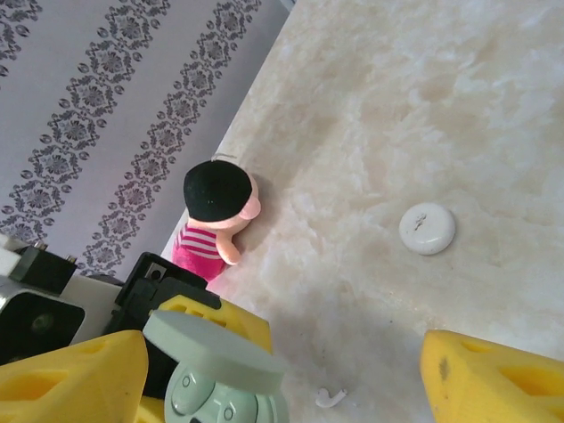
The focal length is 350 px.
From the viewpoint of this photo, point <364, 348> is 0.33 m away.
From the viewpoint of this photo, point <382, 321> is 0.33 m away.
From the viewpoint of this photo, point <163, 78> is 0.59 m away.
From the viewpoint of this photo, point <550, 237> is 0.27 m away.
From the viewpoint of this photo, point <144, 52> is 0.56 m away.
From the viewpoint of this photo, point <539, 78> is 0.32 m away.
